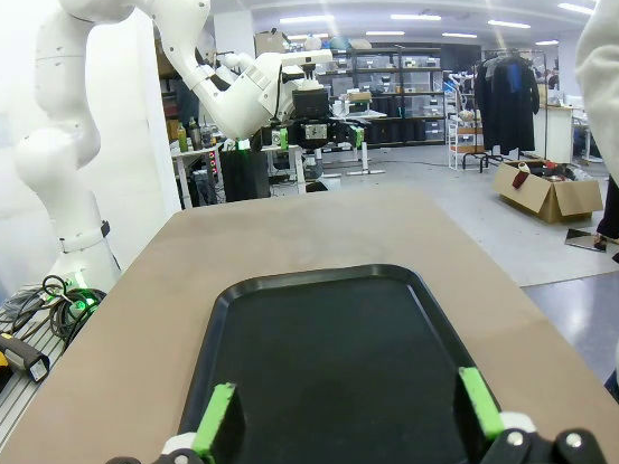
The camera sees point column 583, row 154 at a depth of 472.5 cm.
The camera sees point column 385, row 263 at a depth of 53.5 cm.
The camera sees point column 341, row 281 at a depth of 53.7 cm.
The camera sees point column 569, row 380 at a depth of 30.5 cm.
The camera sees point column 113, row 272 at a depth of 79.9 cm.
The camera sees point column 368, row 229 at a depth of 70.2 cm.
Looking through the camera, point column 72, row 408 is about 33.8 cm away.
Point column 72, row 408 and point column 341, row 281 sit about 37.2 cm from each other.
